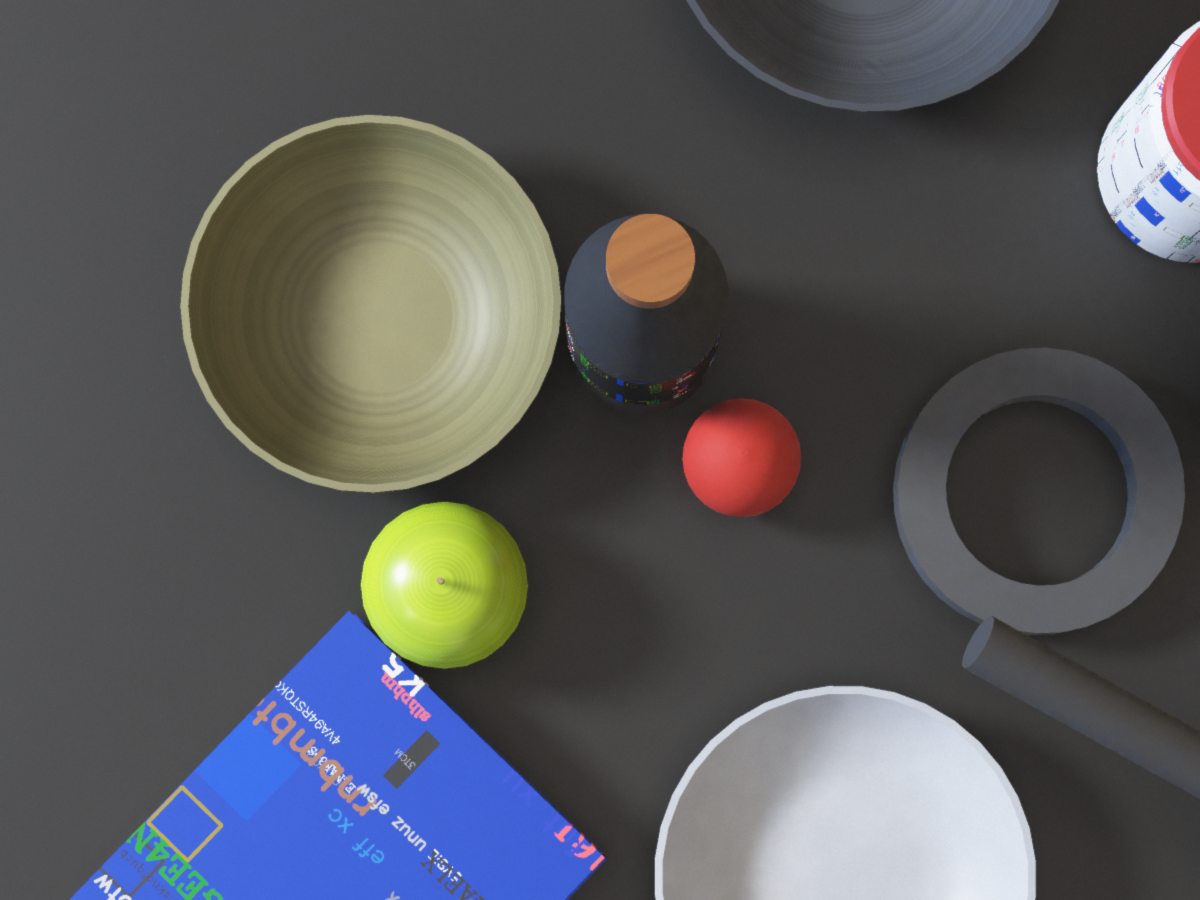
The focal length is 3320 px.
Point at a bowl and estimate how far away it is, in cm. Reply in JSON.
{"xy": [370, 303], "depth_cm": 134.4}
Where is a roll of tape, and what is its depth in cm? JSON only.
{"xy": [1133, 446], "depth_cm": 131.8}
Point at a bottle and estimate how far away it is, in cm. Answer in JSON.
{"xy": [644, 312], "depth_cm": 114.4}
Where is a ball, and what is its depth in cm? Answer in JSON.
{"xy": [741, 457], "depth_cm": 129.5}
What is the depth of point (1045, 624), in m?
1.31
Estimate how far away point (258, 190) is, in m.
1.32
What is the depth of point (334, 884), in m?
1.29
